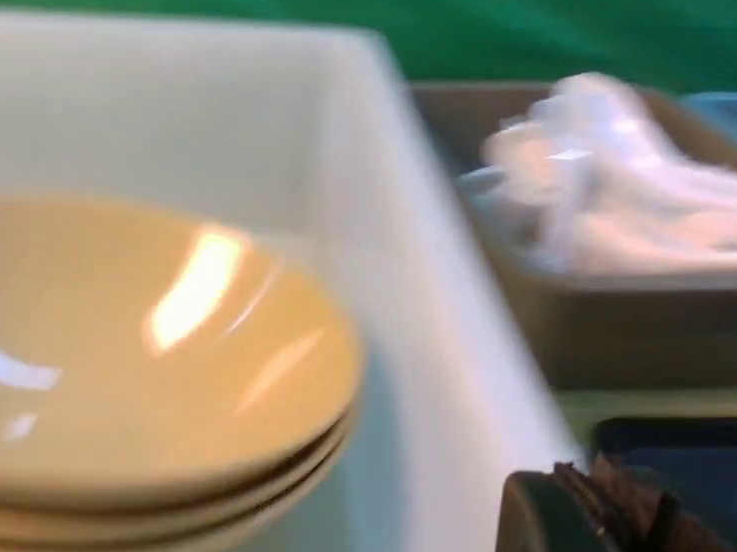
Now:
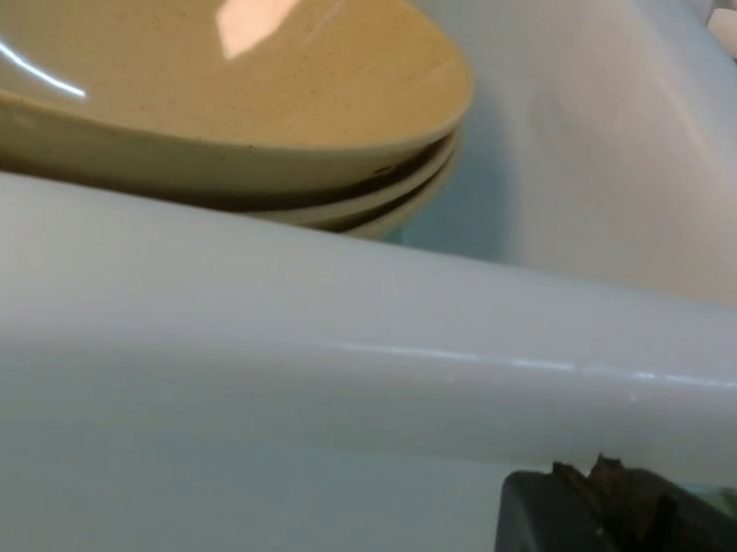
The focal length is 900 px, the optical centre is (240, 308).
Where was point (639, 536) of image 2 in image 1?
on the gripper
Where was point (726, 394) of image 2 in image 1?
out of view
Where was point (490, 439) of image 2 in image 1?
out of view
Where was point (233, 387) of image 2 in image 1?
out of view
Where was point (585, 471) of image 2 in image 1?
on the gripper
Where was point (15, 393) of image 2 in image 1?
out of view
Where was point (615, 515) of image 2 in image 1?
on the gripper
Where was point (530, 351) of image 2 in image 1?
out of view
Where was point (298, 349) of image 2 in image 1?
out of view
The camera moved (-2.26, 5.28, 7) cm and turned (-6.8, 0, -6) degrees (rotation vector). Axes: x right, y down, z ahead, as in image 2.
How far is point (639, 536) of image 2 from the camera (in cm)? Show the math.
In image 1: it moves with the camera, so can't triangulate
Estimated depth ≈ 9.7 cm
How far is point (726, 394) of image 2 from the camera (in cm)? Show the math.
In image 1: out of view, so can't triangulate
Estimated depth ≈ 11.6 cm
